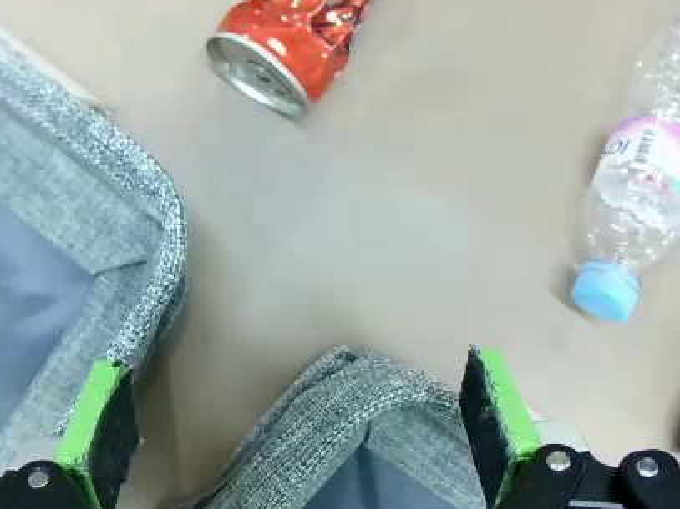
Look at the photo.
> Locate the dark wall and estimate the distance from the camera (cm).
Dark wall not visible.
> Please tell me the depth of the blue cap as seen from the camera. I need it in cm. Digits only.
26.0
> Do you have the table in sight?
Yes.
